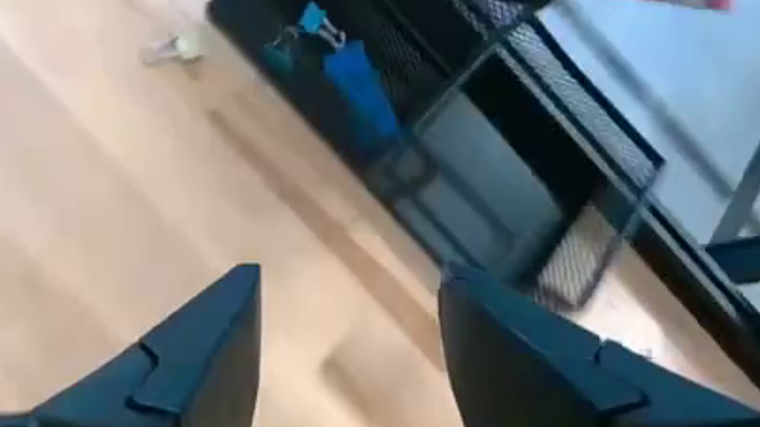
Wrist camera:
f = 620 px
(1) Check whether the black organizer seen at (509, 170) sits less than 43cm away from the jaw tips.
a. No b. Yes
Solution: b.
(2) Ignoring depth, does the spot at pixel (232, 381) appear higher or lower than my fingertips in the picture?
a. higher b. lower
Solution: b.
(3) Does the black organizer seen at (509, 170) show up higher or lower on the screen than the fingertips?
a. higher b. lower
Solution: a.
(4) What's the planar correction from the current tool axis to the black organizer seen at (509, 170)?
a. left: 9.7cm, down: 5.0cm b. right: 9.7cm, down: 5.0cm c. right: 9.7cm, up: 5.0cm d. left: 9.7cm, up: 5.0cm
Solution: b.
